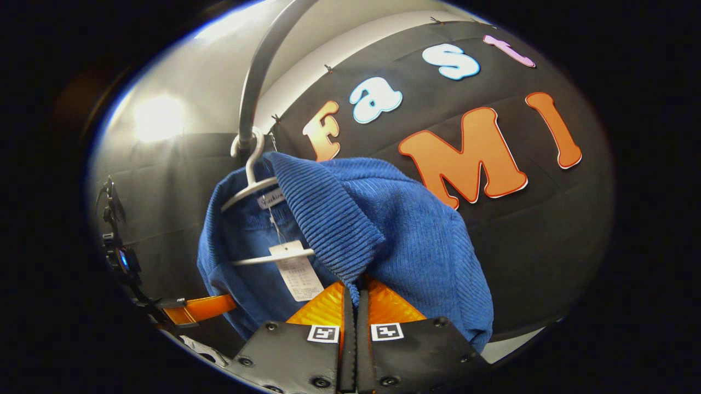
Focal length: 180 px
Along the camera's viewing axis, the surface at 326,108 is 82.6 cm out.
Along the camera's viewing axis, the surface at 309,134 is 92.7 cm out.
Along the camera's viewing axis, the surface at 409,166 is 59.1 cm out.
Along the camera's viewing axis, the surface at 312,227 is 12.1 cm out.
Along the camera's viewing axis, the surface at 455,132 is 46.5 cm out.
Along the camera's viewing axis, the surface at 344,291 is 11.2 cm out.
